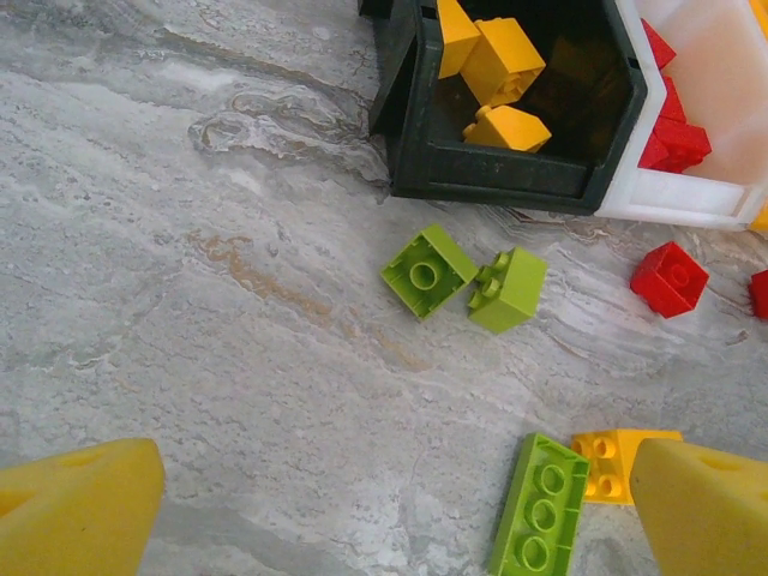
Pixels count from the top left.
Input: Which side of centre would the green lego at (543, 510) appear on in a copy of this photo wrongly mirrored left-to-right once, left or right?
Output: left
Input: Does the left side of the frame lie nearer to the black bin at (588, 95) than the right side does?
Output: no
